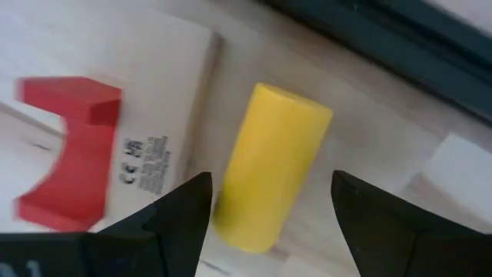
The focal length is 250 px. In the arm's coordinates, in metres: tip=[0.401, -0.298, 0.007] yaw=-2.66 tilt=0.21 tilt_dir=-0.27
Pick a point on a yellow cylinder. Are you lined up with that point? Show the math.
Yellow cylinder: pixel (273, 165)
Going straight down, the gripper lands at: (272, 182)
Gap right in the picture ≈ 0.001 m
Gap up in the picture ≈ 0.014 m
Picture right, in the arm's axes = (cos(yaw), sin(yaw)) = (cos(-2.66), sin(-2.66)) = (-0.886, -0.463)
Picture up, in the arm's axes = (-sin(yaw), cos(yaw)) = (0.463, -0.886)
Move = gap right × picture right + gap up × picture up = 0.001 × (-0.886, -0.463) + 0.014 × (0.463, -0.886) = (0.006, -0.013) m
New position = tip + move = (0.401, -0.298) + (0.006, -0.013) = (0.407, -0.311) m
Length of the move = √(0.006² + (-0.013)²) = 0.014 m
Lined up (within 0.02 m)? 0.014 < 0.02, so yes
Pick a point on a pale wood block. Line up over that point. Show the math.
Pale wood block: pixel (165, 115)
Going straight down, the gripper lands at: (272, 182)
Gap right in the picture ≈ -0.042 m
Gap up in the picture ≈ 0.029 m
Picture right, in the arm's axes = (cos(yaw), sin(yaw)) = (cos(-2.66), sin(-2.66)) = (-0.886, -0.463)
Picture up, in the arm's axes = (-sin(yaw), cos(yaw)) = (0.463, -0.886)
Move = gap right × picture right + gap up × picture up = -0.042 × (-0.886, -0.463) + 0.029 × (0.463, -0.886) = (0.051, -0.006) m
New position = tip + move = (0.401, -0.298) + (0.051, -0.006) = (0.452, -0.304) m
Length of the move = √(0.051² + (-0.006)²) = 0.051 m
Lined up before the move (within 0.02 m)? 0.051 ≥ 0.02, so no
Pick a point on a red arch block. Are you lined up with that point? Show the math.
Red arch block: pixel (65, 155)
Going straight down, the gripper lands at: (272, 182)
Gap right in the picture ≈ -0.092 m
Gap up in the picture ≈ 0.011 m
Picture right, in the arm's axes = (cos(yaw), sin(yaw)) = (cos(-2.66), sin(-2.66)) = (-0.886, -0.463)
Picture up, in the arm's axes = (-sin(yaw), cos(yaw)) = (0.463, -0.886)
Move = gap right × picture right + gap up × picture up = -0.092 × (-0.886, -0.463) + 0.011 × (0.463, -0.886) = (0.087, 0.033) m
New position = tip + move = (0.401, -0.298) + (0.087, 0.033) = (0.488, -0.265) m
Length of the move = √(0.087² + 0.033²) = 0.093 m
Lined up (within 0.02 m)? 0.093 ≥ 0.02, so no
